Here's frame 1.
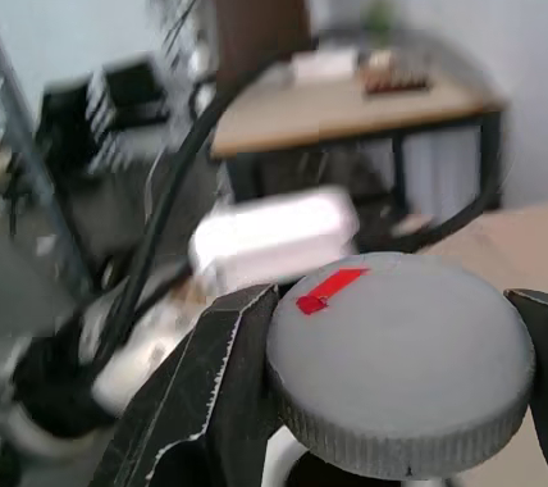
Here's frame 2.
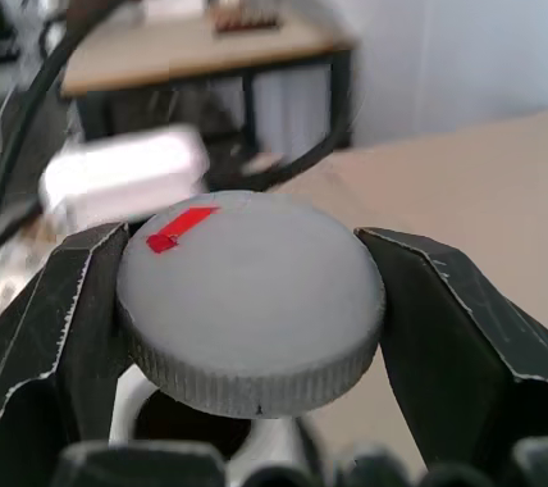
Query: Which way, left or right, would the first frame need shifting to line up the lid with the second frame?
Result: left
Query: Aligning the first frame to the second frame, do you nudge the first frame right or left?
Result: left
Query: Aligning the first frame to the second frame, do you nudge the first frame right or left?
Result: left
